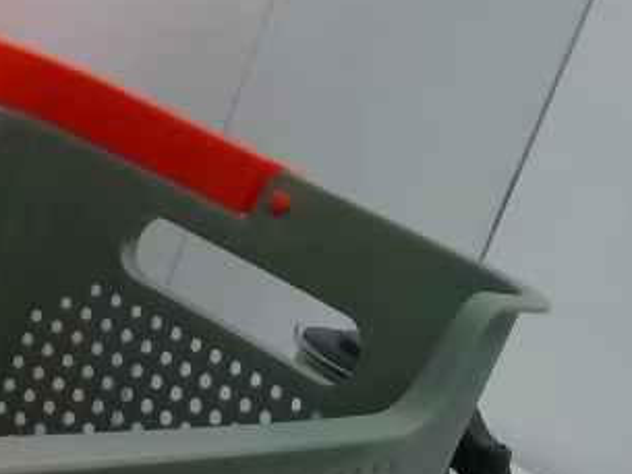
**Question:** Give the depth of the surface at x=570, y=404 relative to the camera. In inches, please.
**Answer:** 36.6

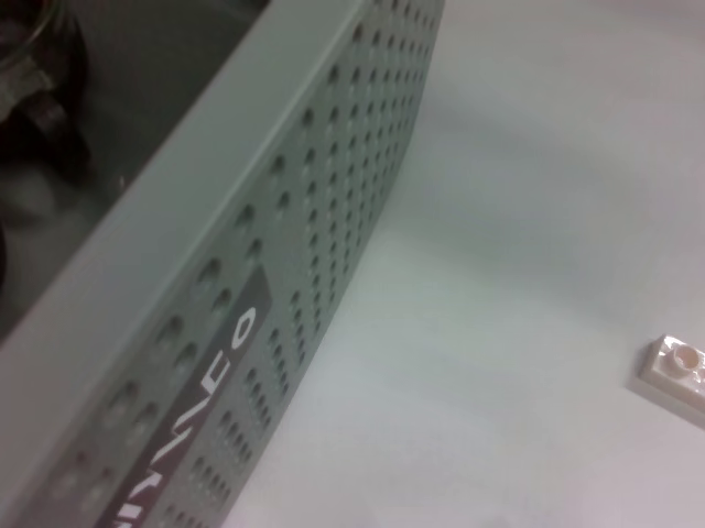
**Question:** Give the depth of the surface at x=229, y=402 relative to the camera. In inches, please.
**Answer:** 5.3

